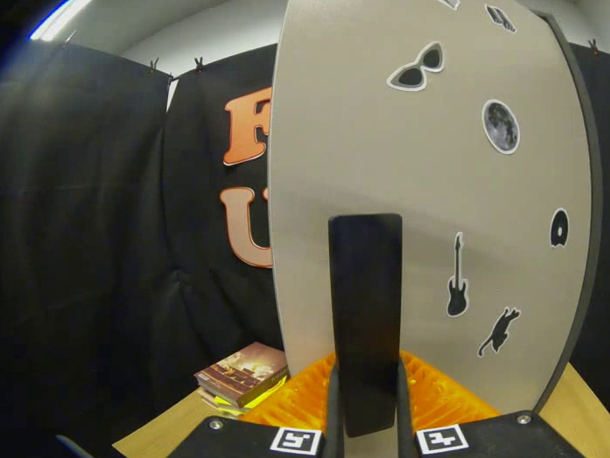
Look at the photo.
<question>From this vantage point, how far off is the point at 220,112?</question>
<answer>103.1 centimeters</answer>
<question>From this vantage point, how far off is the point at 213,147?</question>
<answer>104.0 centimeters</answer>
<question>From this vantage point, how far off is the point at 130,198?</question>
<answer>95.2 centimeters</answer>
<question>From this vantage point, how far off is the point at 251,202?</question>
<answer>96.0 centimeters</answer>
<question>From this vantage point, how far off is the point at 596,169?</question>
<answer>19.3 centimeters</answer>
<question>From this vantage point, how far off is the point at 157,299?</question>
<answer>97.0 centimeters</answer>
